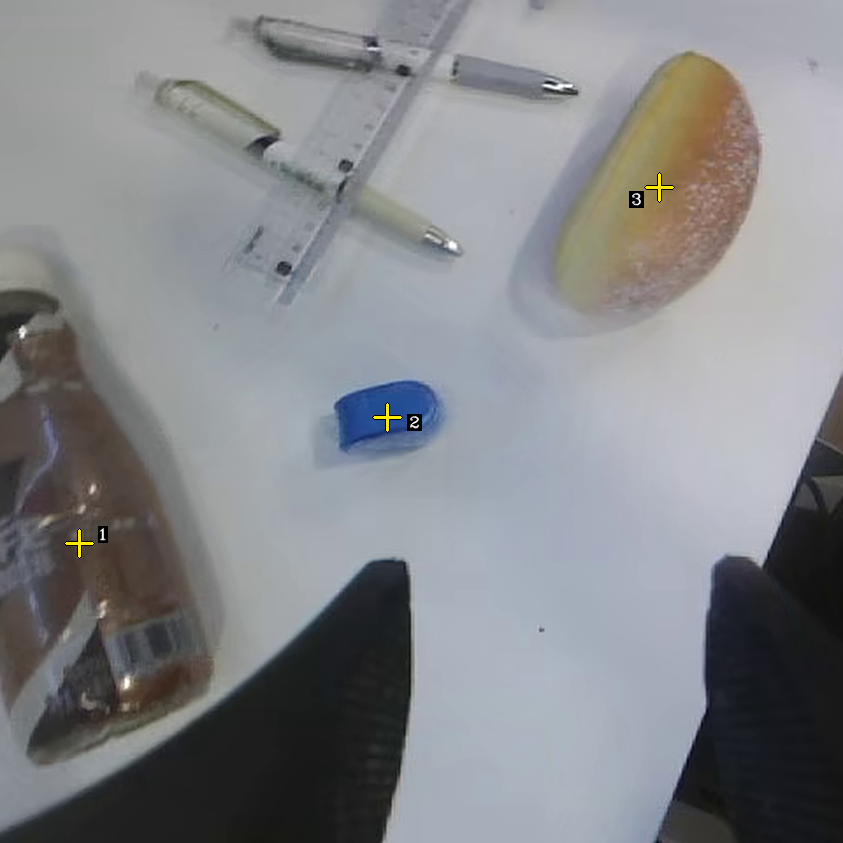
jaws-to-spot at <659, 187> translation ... 3.8 cm right / 2.9 cm up / 22.6 cm forward.
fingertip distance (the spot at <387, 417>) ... 19.8 cm.
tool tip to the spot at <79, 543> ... 20.4 cm.
